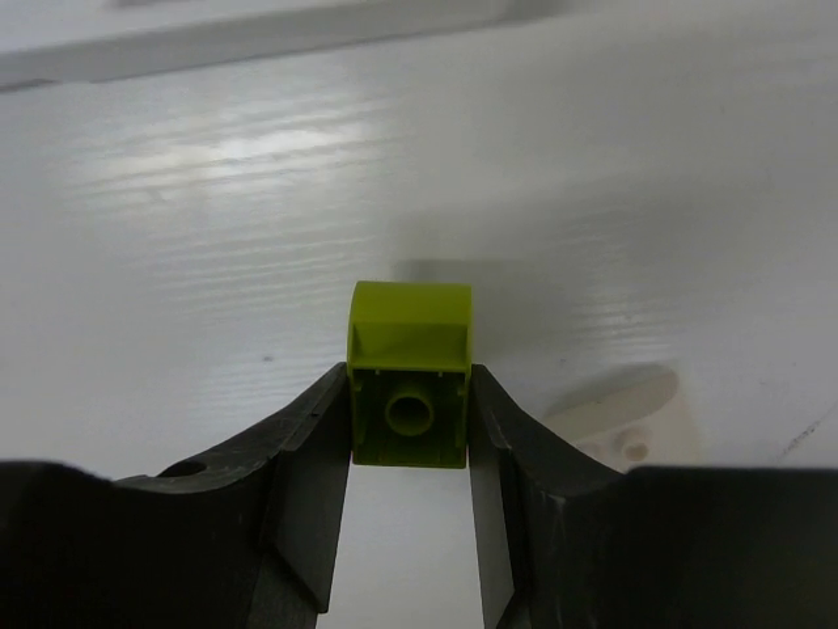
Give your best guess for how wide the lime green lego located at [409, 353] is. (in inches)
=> 1.2 in
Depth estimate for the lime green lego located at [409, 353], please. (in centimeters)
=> 12.8 cm
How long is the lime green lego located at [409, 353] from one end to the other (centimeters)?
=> 4.9 cm
